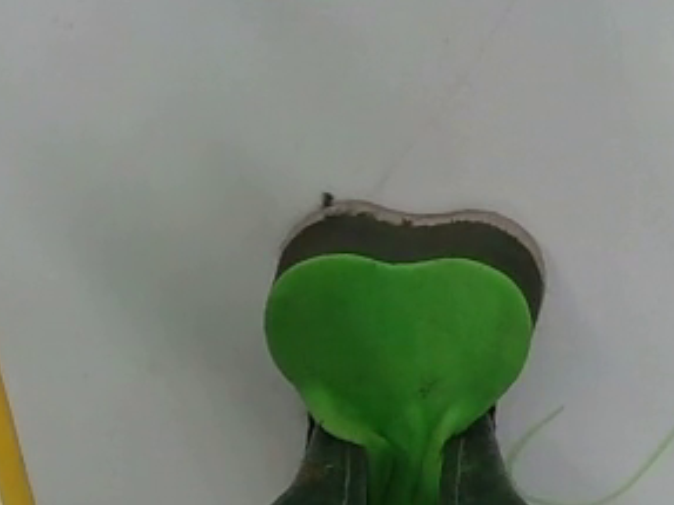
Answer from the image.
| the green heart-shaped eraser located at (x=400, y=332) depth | 120 mm |
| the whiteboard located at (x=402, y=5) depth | 120 mm |
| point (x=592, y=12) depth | 117 mm |
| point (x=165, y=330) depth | 153 mm |
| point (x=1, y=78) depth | 131 mm |
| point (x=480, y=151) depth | 127 mm |
